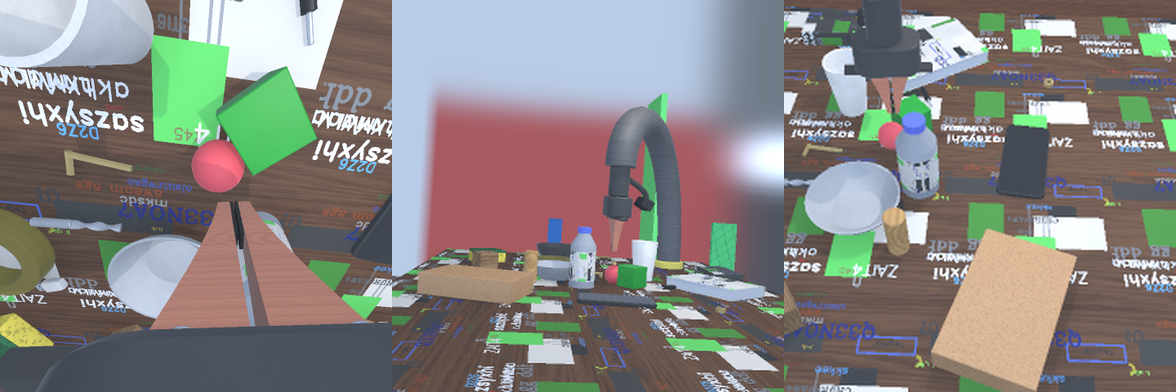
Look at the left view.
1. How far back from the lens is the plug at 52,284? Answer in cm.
27.2 centimetres
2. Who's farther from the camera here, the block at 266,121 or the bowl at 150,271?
the bowl
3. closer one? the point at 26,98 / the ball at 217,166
the ball at 217,166
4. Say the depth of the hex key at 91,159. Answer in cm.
19.0 centimetres
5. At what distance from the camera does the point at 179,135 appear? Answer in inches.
6.9 inches
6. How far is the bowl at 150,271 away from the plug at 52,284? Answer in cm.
12.4 centimetres
